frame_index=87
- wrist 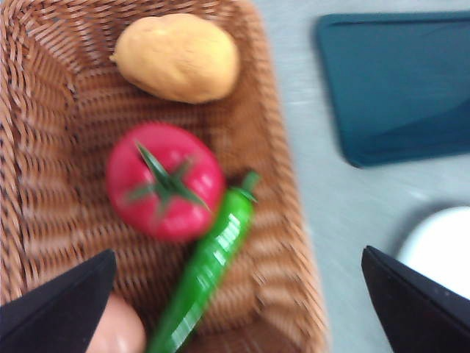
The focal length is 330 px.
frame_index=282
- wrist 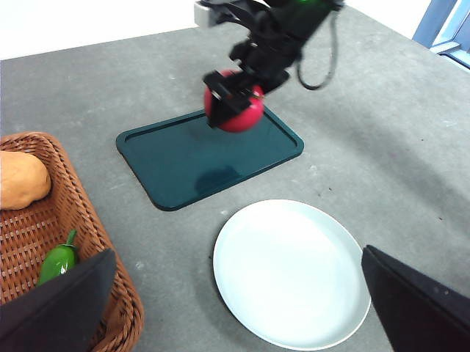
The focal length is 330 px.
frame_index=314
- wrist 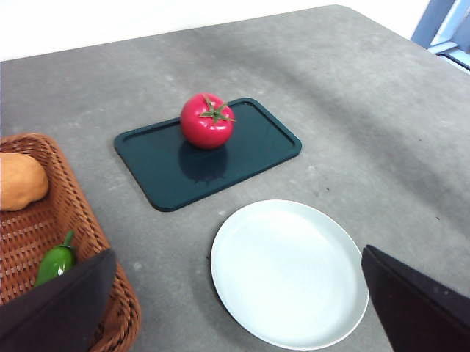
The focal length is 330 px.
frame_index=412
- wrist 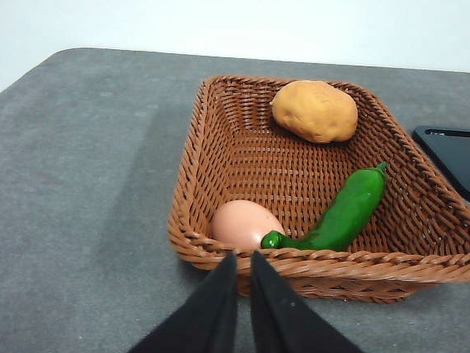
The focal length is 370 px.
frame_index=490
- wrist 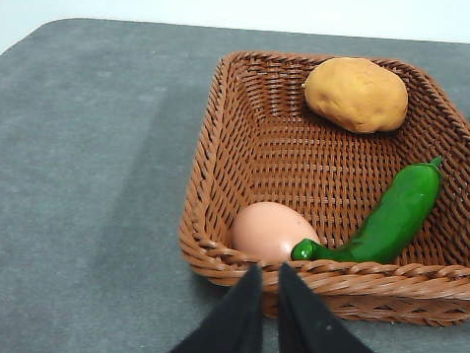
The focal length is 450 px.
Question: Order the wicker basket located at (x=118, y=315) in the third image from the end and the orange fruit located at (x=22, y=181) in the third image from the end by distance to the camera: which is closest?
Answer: wicker basket

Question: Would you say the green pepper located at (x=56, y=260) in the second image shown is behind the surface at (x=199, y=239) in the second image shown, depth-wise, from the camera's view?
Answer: No

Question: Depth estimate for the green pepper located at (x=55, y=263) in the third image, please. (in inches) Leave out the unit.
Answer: 12.7

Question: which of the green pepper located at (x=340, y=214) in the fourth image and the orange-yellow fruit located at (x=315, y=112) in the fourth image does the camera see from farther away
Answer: orange-yellow fruit

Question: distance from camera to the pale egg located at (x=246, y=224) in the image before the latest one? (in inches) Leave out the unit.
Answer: 9.5

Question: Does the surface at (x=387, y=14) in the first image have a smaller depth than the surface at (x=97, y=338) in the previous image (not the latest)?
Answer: No

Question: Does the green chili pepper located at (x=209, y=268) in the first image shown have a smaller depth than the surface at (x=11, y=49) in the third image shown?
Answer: Yes

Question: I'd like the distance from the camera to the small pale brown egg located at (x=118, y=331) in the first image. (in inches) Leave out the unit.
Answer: 8.7

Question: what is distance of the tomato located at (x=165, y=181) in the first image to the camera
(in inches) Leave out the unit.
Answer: 8.5

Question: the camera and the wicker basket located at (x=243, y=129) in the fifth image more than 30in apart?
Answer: No

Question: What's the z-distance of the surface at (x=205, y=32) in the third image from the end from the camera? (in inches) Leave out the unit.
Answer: 31.3

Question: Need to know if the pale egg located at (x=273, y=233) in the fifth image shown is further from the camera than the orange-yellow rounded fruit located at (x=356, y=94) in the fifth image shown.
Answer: No

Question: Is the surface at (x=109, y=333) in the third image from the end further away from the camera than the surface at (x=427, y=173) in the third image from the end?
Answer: No

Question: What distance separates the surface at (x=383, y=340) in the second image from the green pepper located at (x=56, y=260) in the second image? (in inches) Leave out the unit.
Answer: 13.7

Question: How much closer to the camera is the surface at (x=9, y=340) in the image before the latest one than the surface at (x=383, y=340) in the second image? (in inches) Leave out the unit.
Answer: 5.7

